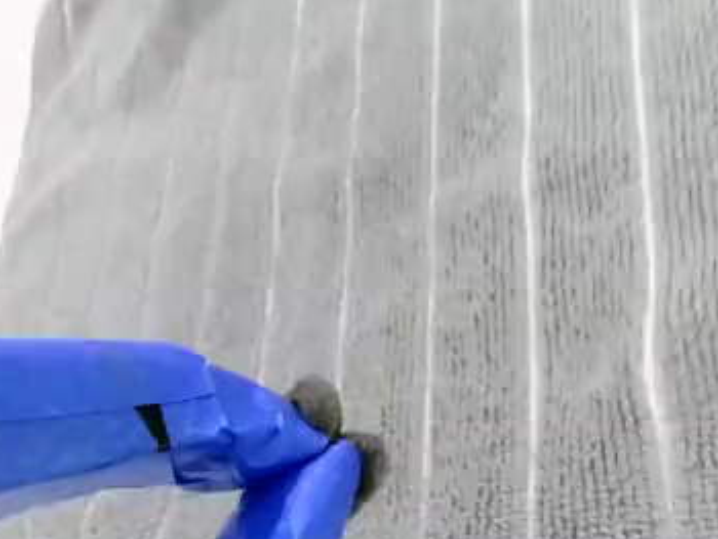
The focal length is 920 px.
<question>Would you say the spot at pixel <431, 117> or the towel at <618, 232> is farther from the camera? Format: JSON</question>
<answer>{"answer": "spot at pixel <431, 117>"}</answer>
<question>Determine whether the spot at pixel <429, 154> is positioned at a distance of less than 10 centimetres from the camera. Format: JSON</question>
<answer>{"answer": false}</answer>
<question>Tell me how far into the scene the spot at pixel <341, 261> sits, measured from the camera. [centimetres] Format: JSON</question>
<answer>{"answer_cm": 21.4}</answer>
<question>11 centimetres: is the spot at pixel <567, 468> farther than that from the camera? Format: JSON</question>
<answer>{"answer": true}</answer>
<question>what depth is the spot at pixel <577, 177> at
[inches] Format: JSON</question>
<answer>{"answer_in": 7.0}</answer>
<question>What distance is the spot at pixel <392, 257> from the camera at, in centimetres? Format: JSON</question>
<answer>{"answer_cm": 20.3}</answer>
